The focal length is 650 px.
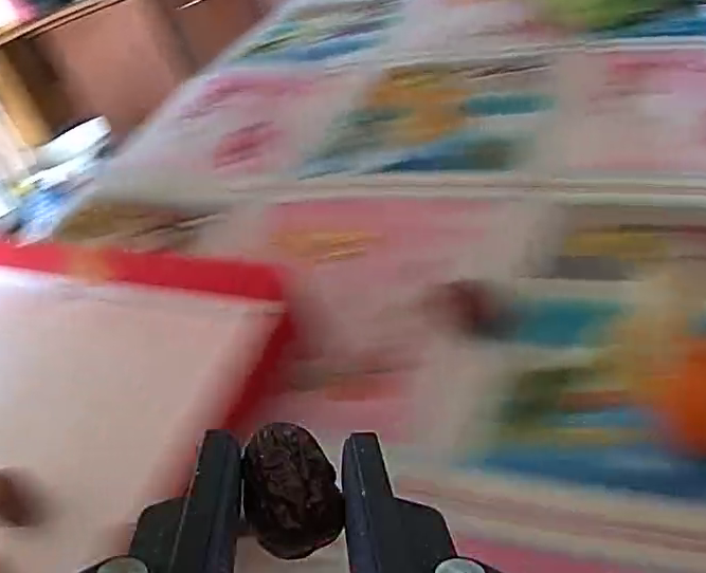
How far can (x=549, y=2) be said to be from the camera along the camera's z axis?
1.215 ft

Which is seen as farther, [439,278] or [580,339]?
[439,278]

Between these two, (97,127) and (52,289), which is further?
(97,127)

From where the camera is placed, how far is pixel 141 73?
150.1 centimetres

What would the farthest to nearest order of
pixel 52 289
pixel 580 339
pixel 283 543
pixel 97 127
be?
pixel 97 127
pixel 52 289
pixel 580 339
pixel 283 543

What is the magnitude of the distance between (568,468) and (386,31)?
1.268 feet

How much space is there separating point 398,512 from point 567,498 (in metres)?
0.097

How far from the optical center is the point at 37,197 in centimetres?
160.3

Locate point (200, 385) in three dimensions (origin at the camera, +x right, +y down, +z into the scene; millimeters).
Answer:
(-58, 38, 243)

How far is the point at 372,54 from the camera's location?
446 mm

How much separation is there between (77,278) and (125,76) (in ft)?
4.595

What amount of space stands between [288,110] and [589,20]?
204 millimetres

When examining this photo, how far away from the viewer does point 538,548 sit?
0.162m

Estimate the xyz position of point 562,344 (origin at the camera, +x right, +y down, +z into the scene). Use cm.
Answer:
(7.1, 1.9, 21.1)

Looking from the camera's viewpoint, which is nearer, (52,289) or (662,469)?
(662,469)

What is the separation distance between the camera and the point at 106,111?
1.652m

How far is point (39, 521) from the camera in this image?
0.690ft

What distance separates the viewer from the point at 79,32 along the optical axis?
1.458m

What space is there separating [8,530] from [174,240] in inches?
7.03

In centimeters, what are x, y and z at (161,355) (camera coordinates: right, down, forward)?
(-7.9, 2.9, 26.2)

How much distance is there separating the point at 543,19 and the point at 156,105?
4.426 feet

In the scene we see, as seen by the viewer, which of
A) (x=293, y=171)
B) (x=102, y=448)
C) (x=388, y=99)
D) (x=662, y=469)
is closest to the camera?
(x=662, y=469)

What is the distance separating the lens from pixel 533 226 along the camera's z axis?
0.258 metres
